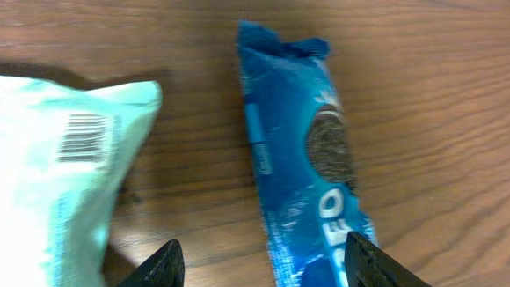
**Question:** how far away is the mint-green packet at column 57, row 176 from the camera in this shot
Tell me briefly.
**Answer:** 9.6 cm.

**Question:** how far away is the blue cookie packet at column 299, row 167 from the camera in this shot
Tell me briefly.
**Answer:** 12.7 cm.

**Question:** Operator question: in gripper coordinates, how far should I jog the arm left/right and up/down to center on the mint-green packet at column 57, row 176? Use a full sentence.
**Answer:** It's 6.7 cm to the left and 2.5 cm up in the gripper's frame.

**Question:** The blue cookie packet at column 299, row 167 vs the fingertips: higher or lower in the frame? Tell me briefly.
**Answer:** The blue cookie packet at column 299, row 167 is higher in the frame.

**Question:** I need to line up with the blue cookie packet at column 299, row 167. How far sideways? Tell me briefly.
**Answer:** Maybe 1.9 cm to the right.

